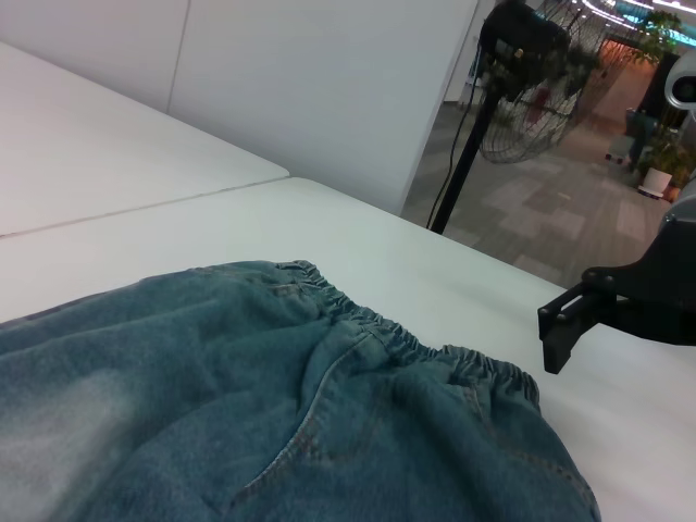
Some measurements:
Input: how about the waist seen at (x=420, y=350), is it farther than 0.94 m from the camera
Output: No
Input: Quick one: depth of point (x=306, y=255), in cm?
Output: Estimated at 62.6 cm.
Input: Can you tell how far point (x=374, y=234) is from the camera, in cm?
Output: It's roughly 74.4 cm from the lens.
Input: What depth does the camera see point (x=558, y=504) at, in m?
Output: Looks like 0.342 m.
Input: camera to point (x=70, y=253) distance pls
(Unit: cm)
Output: That's 49.1 cm.
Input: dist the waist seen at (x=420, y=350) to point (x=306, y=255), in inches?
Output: Straight line: 7.4 in.
